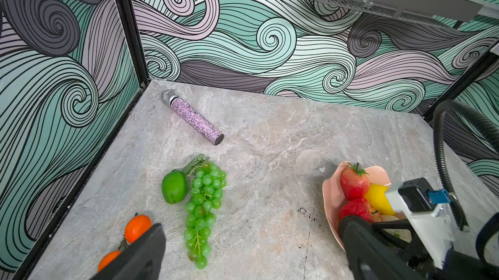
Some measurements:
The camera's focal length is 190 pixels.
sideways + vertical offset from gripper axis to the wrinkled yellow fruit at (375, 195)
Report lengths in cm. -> right: 27.3 cm / down: 23.2 cm
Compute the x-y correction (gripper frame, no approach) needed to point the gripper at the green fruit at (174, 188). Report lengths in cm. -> left: 15.5 cm / down: 18.5 cm
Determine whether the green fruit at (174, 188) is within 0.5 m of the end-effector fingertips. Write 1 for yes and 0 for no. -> 1
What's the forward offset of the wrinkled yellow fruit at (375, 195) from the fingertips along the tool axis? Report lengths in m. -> roughly 0.238 m
